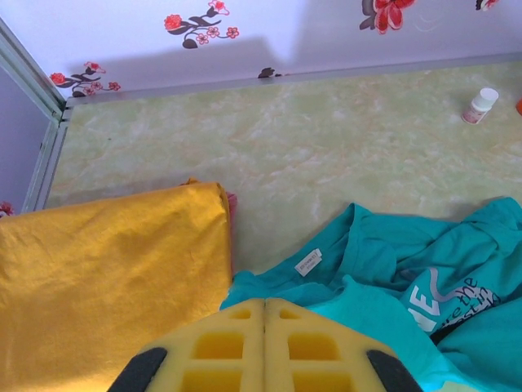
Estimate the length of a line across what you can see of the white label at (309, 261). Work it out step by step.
True span ~ 3.7 cm
Opposite edges: (298, 272), (320, 252)
Span in the image = sqrt((320 - 298)**2 + (272 - 252)**2) = 30 px
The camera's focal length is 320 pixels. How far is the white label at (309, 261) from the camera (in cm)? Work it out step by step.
Distance from the camera = focal length * true span / span in the image = 320 * 3.7 / 30 = 39.5 cm
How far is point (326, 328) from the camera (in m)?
0.072
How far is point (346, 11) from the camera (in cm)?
50.4
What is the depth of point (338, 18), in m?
0.512
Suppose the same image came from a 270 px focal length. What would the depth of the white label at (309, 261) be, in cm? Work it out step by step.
Distance from the camera = focal length * true span / span in the image = 270 * 3.7 / 30 = 33.3 cm
